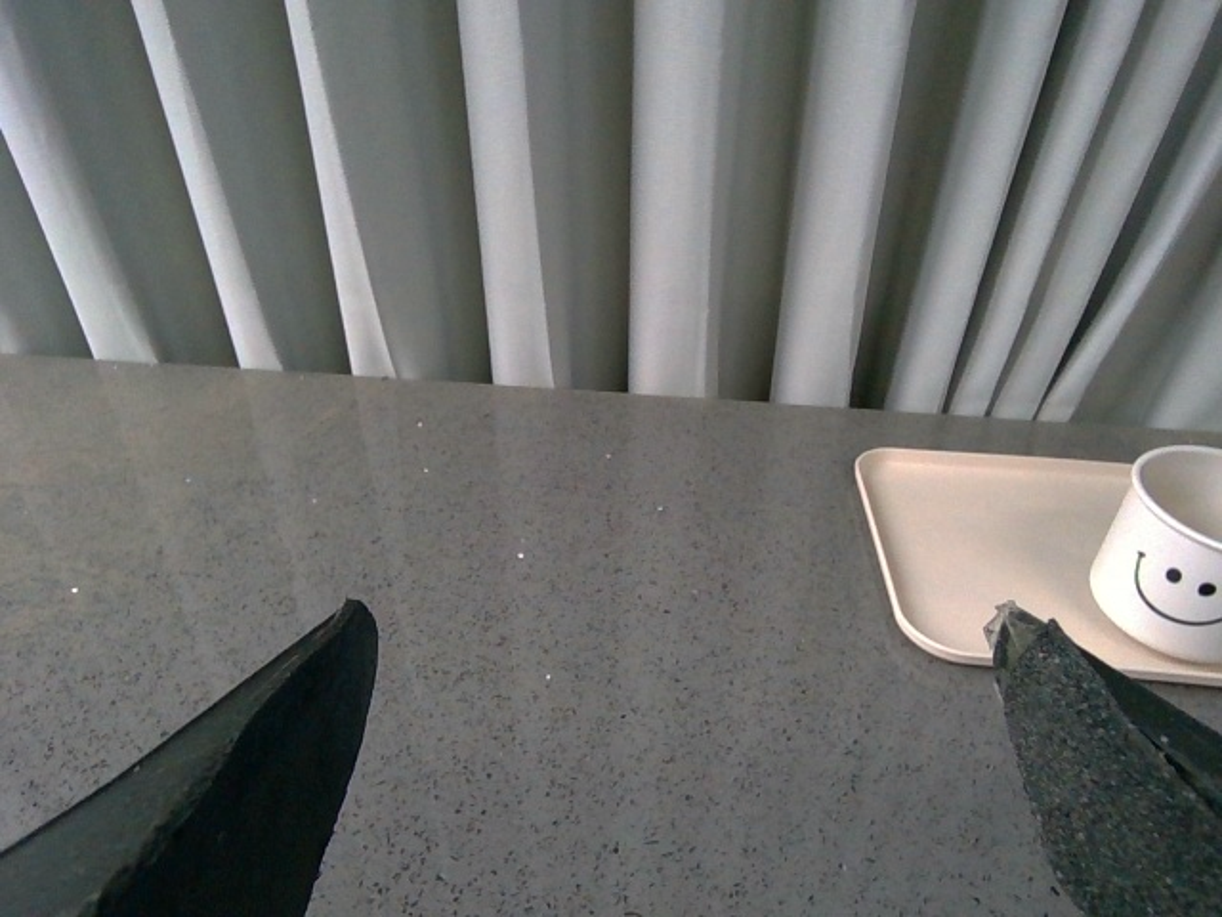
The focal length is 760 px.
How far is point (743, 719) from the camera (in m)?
0.381
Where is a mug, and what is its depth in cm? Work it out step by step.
Pixel: (1156, 574)
Endpoints: (1156, 449), (1156, 648)
Size in pixels = 648 - 449 = 199 px
Real size ~ 11.0 cm
Distance from the camera = focal length * real size / size in pixels = 760 * 11.0 / 199 = 42.0 cm
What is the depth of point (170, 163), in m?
0.655
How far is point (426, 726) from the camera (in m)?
0.374
